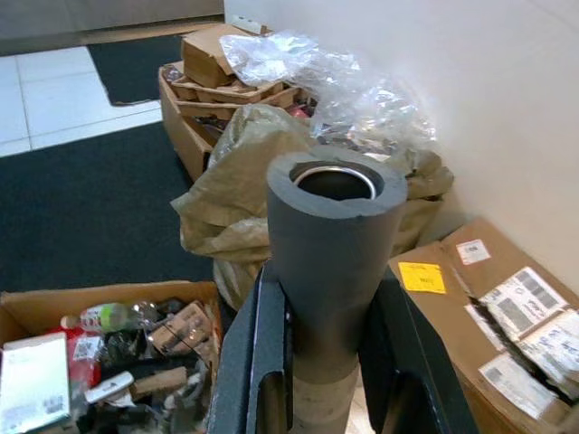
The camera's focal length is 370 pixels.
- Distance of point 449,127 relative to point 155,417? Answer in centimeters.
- About 90.3 cm.
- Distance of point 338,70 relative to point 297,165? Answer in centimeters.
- About 100.5 cm.
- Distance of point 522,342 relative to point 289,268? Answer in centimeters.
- About 81.1 cm.
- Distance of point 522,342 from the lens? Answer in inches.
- About 27.5 in.
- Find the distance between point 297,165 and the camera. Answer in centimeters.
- About 7.8 cm.
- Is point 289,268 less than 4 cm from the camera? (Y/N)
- N.
